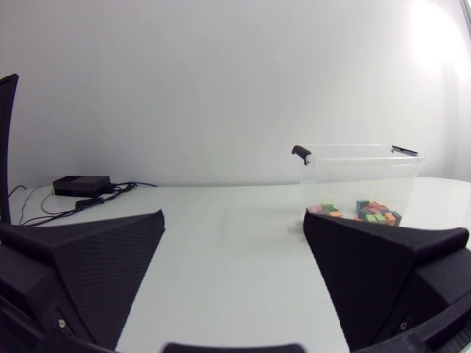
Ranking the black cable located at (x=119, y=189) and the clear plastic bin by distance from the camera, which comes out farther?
The black cable.
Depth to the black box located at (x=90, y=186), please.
About 677 millimetres.
